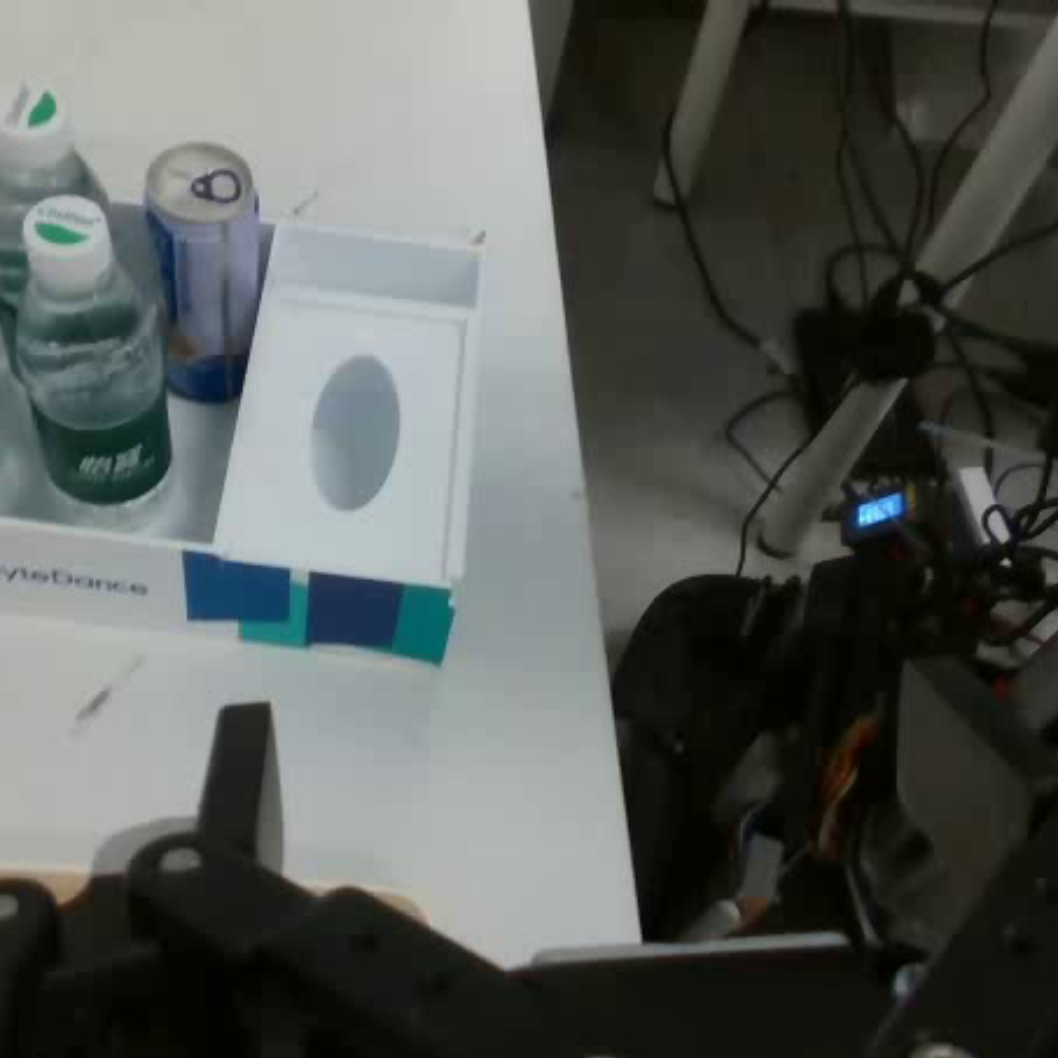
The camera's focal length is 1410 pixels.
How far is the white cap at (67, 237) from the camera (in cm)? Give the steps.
Actual size ≈ 3.6 cm
Endpoints: (60, 196), (76, 290)
Apparent size = sqrt((76 - 60)^2 + (290 - 196)^2) = 95 px
Distance from the camera = focal length * actual size / apparent size = 1410 * 3.6 / 95 = 53.4 cm
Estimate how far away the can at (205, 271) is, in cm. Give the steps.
Actual size ≈ 4.5 cm
Endpoints: (161, 275), (259, 268)
Apparent size = sqrt((259 - 161)^2 + (275 - 268)^2) = 98 px
Distance from the camera = focal length * actual size / apparent size = 1410 * 4.5 / 98 = 64.7 cm
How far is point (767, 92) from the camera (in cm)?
179.2
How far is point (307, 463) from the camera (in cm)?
62.7
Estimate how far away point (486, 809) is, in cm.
63.2
